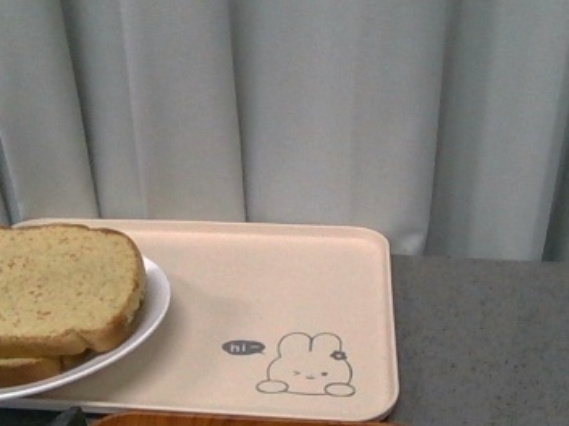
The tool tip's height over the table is 23.8 cm.
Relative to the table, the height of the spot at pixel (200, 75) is 16.4 cm.
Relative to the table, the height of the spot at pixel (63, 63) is 17.2 cm.
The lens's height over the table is 31.0 cm.
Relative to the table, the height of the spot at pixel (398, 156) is 9.3 cm.
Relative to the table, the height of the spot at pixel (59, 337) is 5.8 cm.
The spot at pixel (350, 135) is 11.0 cm above the table.
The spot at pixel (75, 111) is 12.6 cm above the table.
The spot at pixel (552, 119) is 12.7 cm above the table.
